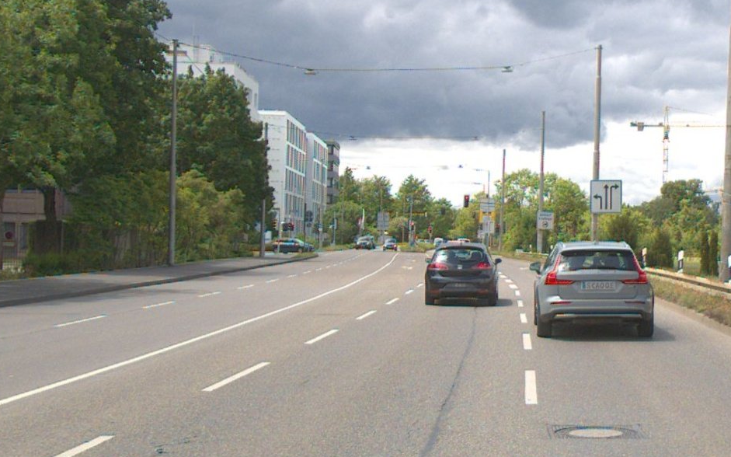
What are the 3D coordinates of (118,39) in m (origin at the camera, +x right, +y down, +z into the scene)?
(-10.48, -7.69, 55.36)

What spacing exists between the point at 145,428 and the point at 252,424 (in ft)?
2.78

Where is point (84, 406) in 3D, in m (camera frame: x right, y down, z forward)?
(-2.49, 1.52, 11.59)

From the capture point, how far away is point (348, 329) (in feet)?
70.2

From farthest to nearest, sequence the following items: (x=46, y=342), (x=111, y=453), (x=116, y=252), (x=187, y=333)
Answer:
(x=116, y=252) > (x=187, y=333) > (x=46, y=342) > (x=111, y=453)

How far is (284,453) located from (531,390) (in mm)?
4144

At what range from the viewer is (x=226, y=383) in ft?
44.1

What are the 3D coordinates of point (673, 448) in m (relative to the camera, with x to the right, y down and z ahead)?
(2.29, 1.56, 9.13)

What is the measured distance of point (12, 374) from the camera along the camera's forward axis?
14.7m

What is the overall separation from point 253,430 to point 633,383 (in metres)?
4.73

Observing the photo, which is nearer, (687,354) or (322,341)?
(687,354)

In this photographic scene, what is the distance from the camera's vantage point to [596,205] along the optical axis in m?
58.6

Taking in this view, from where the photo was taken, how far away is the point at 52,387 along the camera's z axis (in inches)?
519

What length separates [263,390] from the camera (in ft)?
41.9

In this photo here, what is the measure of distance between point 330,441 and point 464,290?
19.7 meters

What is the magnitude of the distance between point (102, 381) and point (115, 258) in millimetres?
42448

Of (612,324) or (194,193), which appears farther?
(194,193)

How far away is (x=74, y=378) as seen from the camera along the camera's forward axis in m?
14.1

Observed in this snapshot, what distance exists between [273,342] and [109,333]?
379 centimetres

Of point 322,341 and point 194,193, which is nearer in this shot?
point 322,341

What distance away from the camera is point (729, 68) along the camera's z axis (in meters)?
25.1

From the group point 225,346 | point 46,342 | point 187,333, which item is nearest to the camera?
point 225,346

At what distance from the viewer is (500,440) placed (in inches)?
377
